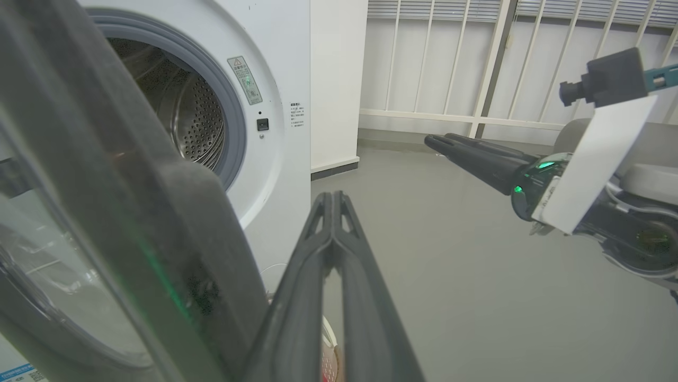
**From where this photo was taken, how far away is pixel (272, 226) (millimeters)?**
Around 589 mm.

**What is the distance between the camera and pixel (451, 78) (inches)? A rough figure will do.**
Somewhere near 66 in.

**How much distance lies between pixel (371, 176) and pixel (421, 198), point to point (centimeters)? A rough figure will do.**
That's roughly 30 cm.

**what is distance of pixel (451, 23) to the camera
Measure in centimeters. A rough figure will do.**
About 151 cm.

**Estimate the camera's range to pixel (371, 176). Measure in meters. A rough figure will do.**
Approximately 1.42 m.

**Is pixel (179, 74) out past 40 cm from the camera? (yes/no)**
yes

